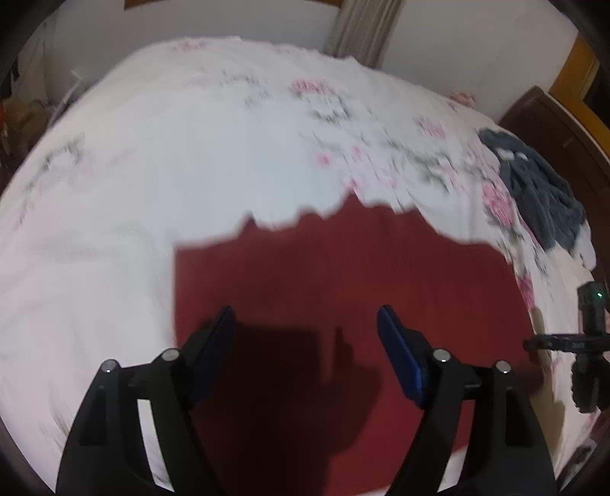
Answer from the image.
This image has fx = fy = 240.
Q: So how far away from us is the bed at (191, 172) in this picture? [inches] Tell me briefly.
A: Around 10.9 inches.
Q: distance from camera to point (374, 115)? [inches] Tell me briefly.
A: The depth is 19.8 inches.
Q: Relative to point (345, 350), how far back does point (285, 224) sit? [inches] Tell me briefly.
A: The gap is 2.6 inches.
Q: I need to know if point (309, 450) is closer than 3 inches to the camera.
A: Nope
